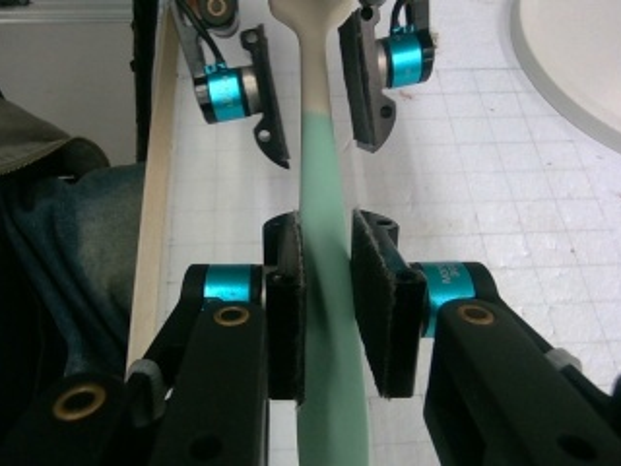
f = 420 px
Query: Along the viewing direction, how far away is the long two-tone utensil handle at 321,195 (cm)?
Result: 10.3 centimetres
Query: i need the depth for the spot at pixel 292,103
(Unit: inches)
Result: 10.4 inches
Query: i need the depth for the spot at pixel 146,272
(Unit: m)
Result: 0.212 metres
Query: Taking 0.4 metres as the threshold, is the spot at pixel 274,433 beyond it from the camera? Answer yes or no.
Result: no
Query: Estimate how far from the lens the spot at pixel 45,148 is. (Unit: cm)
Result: 32.7 centimetres
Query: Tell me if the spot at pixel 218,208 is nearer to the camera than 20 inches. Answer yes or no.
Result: yes
